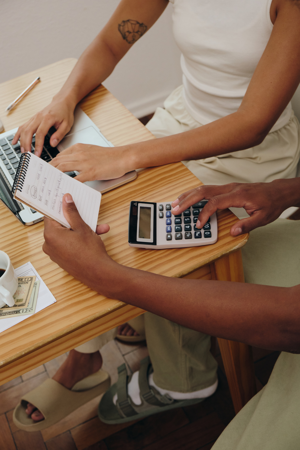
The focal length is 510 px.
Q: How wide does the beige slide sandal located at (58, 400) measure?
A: ~90mm
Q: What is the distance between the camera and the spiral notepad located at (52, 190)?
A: ~791mm
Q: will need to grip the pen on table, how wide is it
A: ~10mm
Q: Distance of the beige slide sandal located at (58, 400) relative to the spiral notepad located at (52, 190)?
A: ~542mm
